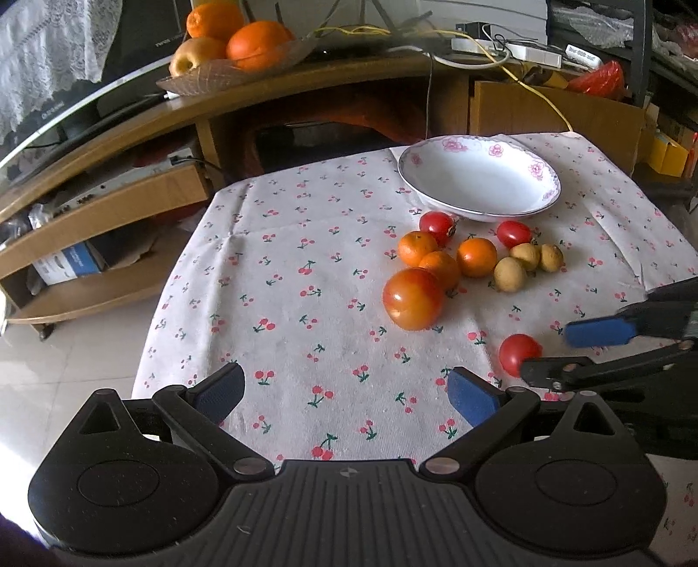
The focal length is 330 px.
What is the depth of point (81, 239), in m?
0.415
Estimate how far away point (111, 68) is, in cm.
40.5
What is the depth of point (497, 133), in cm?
43.7
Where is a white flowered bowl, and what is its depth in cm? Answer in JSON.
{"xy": [480, 183], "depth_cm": 34.3}
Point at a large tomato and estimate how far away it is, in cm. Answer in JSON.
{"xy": [413, 298], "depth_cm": 21.0}
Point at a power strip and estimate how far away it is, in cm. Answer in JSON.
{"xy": [535, 56], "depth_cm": 45.3}
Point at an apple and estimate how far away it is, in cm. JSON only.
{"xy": [196, 55], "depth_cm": 30.5}
